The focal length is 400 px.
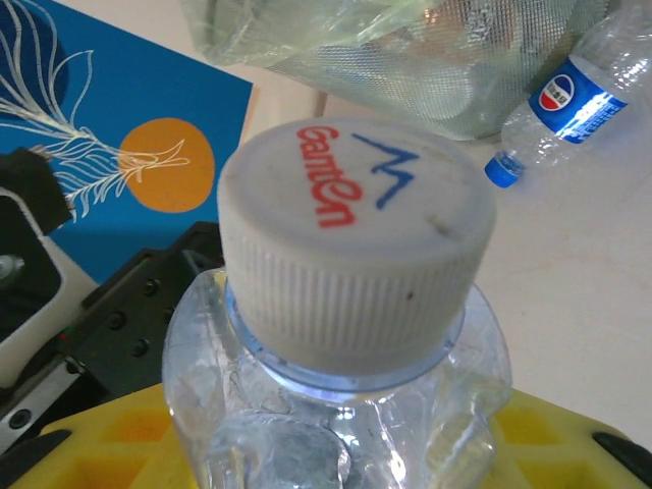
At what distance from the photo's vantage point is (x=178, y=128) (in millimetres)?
685

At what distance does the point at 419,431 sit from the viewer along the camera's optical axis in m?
0.070

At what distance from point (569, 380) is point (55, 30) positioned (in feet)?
2.531

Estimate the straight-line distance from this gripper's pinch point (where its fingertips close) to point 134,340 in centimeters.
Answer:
8.1

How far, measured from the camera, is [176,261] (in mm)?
153

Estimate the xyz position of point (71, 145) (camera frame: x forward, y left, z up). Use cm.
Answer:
(61.0, 38.8, 15.3)

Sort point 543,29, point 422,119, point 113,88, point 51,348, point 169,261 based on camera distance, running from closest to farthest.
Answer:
1. point 51,348
2. point 169,261
3. point 543,29
4. point 422,119
5. point 113,88

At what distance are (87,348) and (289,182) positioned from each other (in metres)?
0.097

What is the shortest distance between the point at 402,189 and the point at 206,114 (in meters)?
0.708

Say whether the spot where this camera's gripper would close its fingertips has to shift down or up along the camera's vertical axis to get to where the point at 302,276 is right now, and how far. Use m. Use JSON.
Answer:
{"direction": "up", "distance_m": 0.029}

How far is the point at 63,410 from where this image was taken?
127 mm

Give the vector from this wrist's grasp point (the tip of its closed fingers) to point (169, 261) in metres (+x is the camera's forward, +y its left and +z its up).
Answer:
(0.056, 0.059, 0.027)

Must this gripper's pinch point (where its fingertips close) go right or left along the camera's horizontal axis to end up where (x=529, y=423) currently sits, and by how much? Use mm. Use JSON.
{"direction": "right", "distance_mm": 35}

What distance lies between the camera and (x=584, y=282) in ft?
1.032

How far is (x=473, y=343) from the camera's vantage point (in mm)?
81

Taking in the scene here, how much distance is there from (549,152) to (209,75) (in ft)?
1.908

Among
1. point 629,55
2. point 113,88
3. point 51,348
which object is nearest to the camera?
point 51,348

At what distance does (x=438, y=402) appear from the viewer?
0.239 ft

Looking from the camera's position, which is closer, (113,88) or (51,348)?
(51,348)

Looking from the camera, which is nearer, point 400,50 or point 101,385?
point 101,385

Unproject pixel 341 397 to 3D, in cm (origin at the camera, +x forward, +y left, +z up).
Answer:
(6.9, -0.3, -2.7)

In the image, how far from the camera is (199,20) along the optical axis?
366 mm

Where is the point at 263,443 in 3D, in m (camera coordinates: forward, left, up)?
(0.067, 0.010, -0.033)

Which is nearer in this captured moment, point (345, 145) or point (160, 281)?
point (345, 145)

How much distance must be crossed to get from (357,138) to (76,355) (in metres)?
0.107

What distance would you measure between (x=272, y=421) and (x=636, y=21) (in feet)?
1.163

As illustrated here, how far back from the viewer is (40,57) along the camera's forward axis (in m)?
0.578
